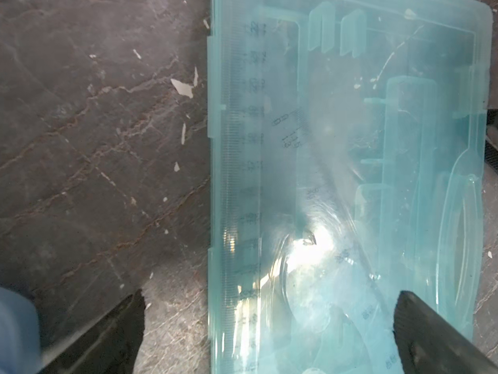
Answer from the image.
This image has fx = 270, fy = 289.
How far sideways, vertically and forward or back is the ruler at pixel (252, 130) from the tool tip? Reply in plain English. Estimate: 0.3 inches left, 1.8 inches up and 1.9 inches forward.
